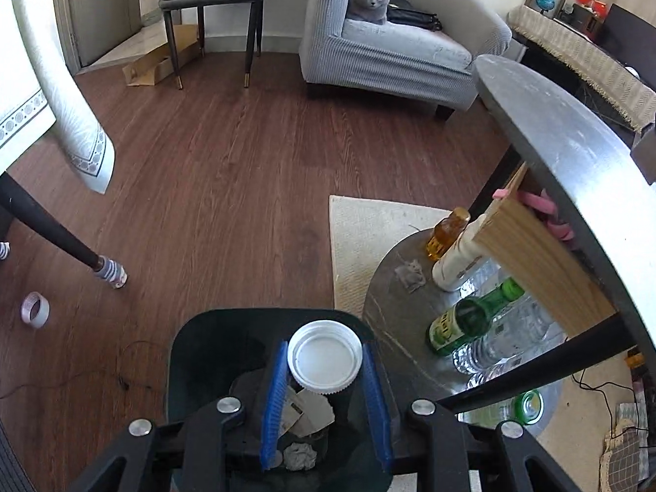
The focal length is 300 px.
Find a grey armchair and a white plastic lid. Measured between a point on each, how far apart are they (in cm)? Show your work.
Grey armchair: at (390, 57), depth ~ 80.2 cm
White plastic lid: at (325, 351), depth ~ 12.0 cm
Offset in the image plane ~ 77.5 cm
Depth offset = 80.2 - 12.0 = 68.2 cm
Distance = sqrt(offset in the image plane**2 + depth offset**2) = sqrt(77.5**2 + 68.2**2) = 103.2 cm
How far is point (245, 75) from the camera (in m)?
0.994
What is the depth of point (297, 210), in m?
0.748
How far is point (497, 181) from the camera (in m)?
0.431
